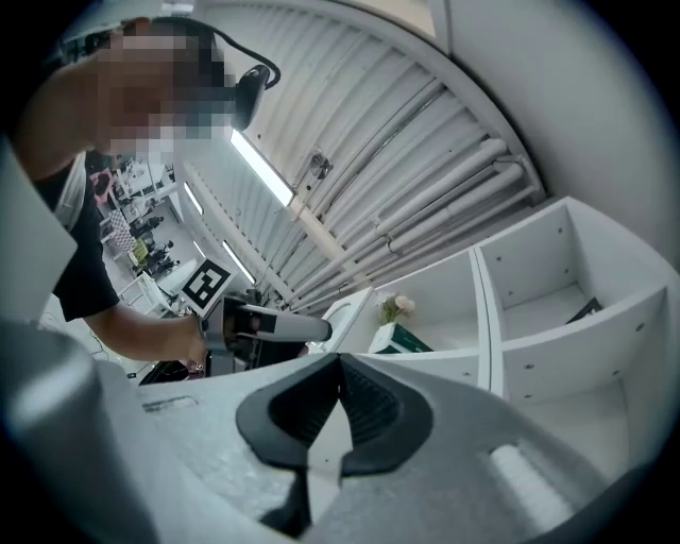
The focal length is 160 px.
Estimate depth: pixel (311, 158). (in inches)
Estimated at 41.5 in.

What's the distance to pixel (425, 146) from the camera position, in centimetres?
The camera is 95.8 cm from pixel (425, 146).

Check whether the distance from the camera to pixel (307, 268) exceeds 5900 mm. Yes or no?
no

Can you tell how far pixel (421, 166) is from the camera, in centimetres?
About 106.7 cm from the camera.

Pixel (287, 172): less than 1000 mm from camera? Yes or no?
no

